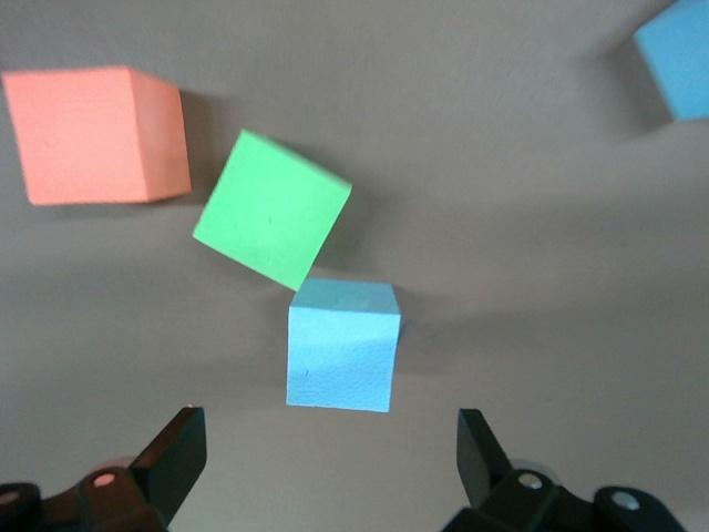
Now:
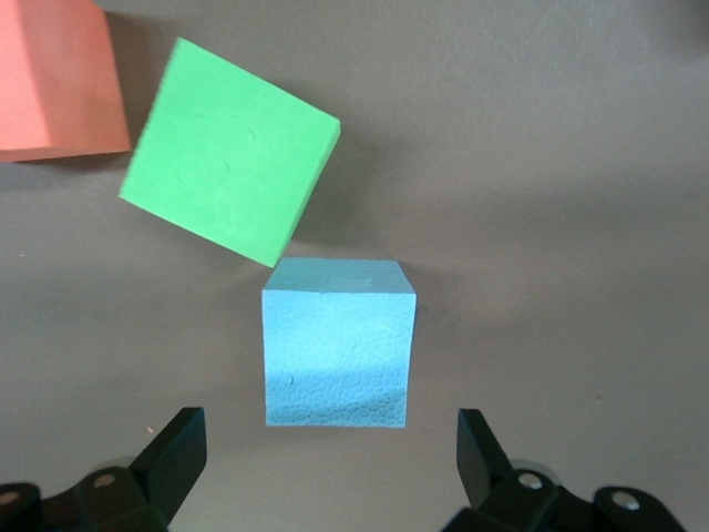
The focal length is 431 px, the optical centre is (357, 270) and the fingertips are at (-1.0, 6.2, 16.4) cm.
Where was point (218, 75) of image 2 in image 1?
[266, 158]
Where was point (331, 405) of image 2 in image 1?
[334, 392]
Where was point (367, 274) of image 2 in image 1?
[366, 295]
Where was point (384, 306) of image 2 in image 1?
[377, 322]
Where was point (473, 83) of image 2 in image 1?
[455, 151]
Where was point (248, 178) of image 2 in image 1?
[284, 228]
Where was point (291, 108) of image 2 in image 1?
[317, 182]
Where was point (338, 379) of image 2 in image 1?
[340, 374]
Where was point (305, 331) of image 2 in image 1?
[318, 338]
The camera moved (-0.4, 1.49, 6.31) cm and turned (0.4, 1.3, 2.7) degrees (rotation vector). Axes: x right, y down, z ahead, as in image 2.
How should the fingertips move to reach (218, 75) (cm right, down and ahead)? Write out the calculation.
Same point in image 1: (266, 158)
Lens distortion: small
Corrected for the turn = (266, 158) rotated by (-0.4, -1.3, -2.7) degrees = (251, 165)
Shift in y = 165 − 75 = 90 px
Pixels from centre = 165 − 270 = -105 px
Depth = (focal length × move down − pixels from centre × move ahead) / shift = (431 × 1.49 − (-105) × 6.31) / 90 = (642.19 − (-662.55)) / 90 = 1304.74 / 90 = 14.5 cm
Right of the camera = (x − centre x) × depth / focal length = (218 − 357) × 14.5 / 431 = -4.7 cm
Down from the camera = (y − centre y) × depth / focal length = (75 − 270) × 14.5 / 431 = -6.6 cm
Offset = (right, down, depth) − fingertips = (-4.7, -6.6, 14.5) − (-1.0, 6.2, 16.4) = (-3.7, -12.8, -1.9) cm
Between the fingers? no
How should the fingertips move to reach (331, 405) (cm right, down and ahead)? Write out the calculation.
Same point in image 1: (334, 392)
Lens distortion: small
Corrected for the turn = (334, 392) rotated by (-0.4, -1.3, -2.7) degrees = (330, 397)
Shift in y = 397 − 405 = -8 px, too small to triangulate
Estimated depth ≈ 17.5 cm
Right of the camera = (x − centre x) × depth / focal length = (331 − 357) × 17.5 / 431 = -1.1 cm
Down from the camera = (y − centre y) × depth / focal length = (405 − 270) × 17.5 / 431 = 5.5 cm
Offset = (right, down, depth) − fingertips = (-1.1, 5.5, 17.5) − (-1.0, 6.2, 16.4) = (-0.1, -0.7, 1.1) cm
Between the fingers? maybe
